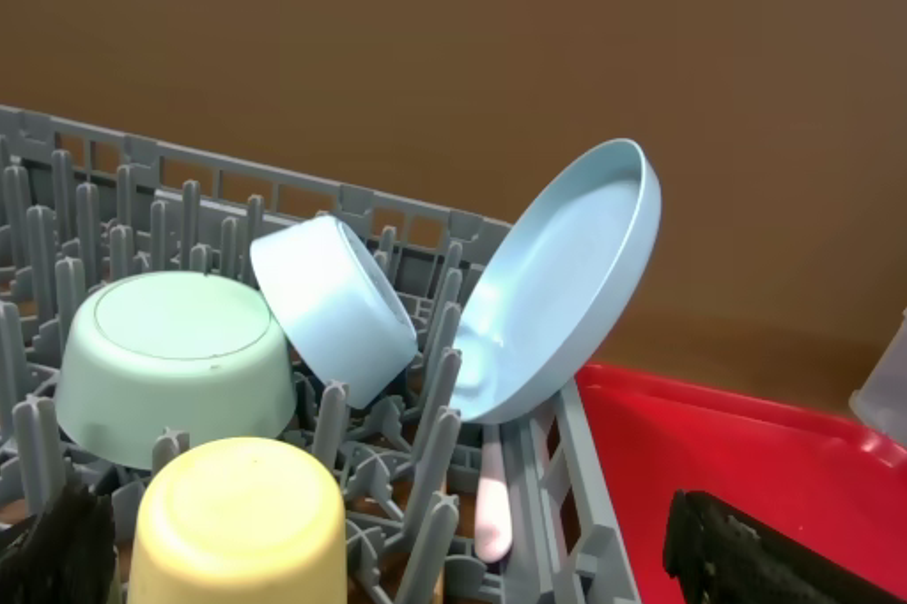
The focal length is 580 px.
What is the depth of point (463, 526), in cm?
32.0
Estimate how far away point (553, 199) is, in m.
0.380
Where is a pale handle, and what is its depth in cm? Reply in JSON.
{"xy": [495, 516], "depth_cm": 29.0}
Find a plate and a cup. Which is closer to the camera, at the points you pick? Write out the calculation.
Plate: at (562, 286), depth ≈ 35.0 cm
Cup: at (238, 539), depth ≈ 14.9 cm
Comparison: 14.9 < 35.0
Closer to the camera: cup
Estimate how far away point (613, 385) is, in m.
0.474
